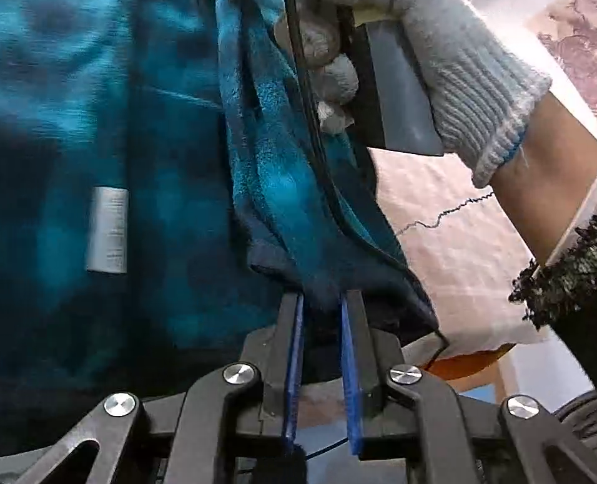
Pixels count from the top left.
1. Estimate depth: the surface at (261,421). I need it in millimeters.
From the viewpoint of this photo, the surface at (261,421) is 73 mm away.
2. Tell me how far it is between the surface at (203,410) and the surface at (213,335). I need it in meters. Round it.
A straight line from the surface at (203,410) to the surface at (213,335) would be 0.08 m long.
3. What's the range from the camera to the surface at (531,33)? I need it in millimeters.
The surface at (531,33) has a depth from the camera of 1042 mm.
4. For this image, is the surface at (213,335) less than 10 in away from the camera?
Yep
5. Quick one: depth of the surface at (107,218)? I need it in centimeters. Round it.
The surface at (107,218) lies at roughly 11 cm from the camera.
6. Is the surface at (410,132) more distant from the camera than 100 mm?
Yep
